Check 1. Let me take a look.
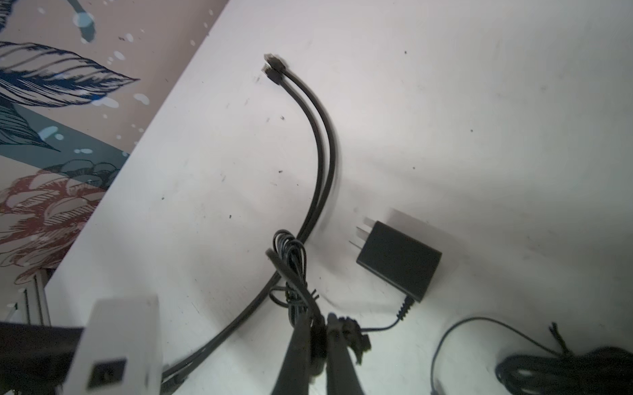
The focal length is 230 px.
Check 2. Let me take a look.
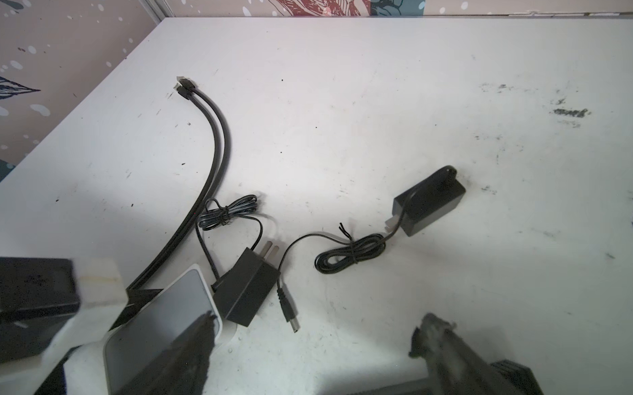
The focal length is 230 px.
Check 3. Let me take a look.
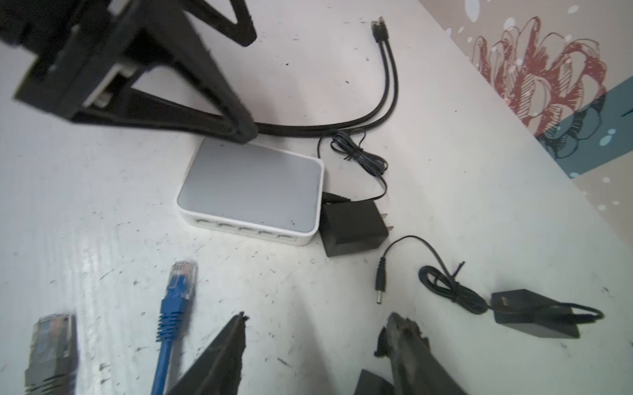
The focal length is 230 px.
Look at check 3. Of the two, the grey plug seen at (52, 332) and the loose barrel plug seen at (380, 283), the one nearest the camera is the grey plug.
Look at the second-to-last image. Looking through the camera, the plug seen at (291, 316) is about nineteen centimetres away.
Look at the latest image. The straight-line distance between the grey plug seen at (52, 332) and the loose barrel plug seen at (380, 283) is twenty-one centimetres.
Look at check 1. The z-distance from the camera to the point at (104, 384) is eight centimetres.
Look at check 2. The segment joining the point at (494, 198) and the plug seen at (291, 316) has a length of twenty centimetres.
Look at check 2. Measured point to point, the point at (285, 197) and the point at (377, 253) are eleven centimetres apart.
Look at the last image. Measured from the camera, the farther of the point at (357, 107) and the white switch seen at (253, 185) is the point at (357, 107).
